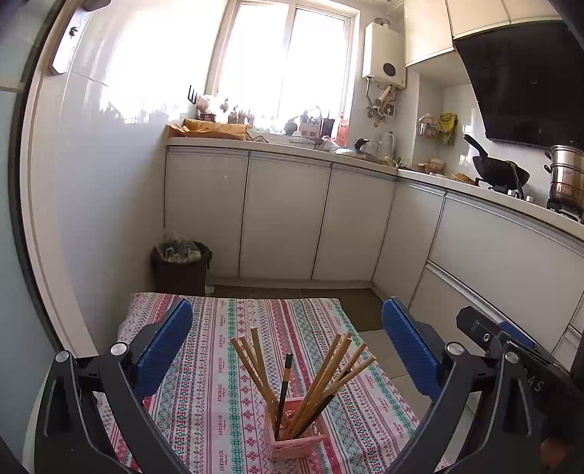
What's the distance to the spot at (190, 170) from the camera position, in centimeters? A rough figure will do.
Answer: 101
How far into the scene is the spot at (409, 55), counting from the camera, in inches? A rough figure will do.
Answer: 45
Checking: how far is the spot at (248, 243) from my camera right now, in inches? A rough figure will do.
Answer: 47
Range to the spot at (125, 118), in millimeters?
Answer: 512
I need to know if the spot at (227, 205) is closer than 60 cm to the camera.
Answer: Nope.
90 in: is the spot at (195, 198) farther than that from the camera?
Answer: Nope.
